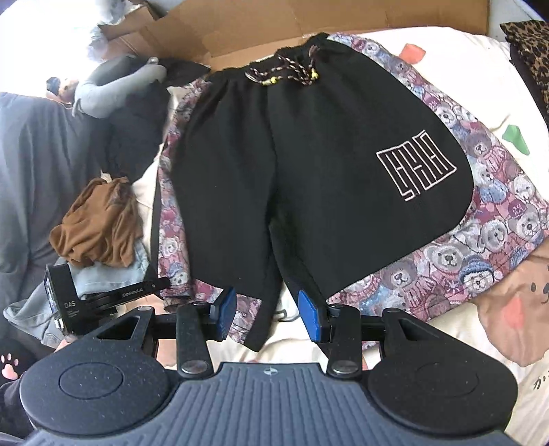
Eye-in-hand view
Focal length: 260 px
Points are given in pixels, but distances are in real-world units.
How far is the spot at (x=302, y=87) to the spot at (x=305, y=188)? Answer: 19.9 centimeters
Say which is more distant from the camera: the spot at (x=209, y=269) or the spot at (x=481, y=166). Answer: the spot at (x=209, y=269)
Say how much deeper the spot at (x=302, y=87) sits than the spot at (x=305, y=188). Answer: 5.4 centimeters
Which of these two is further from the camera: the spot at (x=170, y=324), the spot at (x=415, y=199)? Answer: the spot at (x=415, y=199)
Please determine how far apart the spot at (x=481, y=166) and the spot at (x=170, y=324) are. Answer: 35.2 centimeters
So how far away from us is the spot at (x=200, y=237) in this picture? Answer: 39.7 centimeters
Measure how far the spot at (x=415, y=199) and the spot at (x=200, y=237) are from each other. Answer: 31.6 centimeters
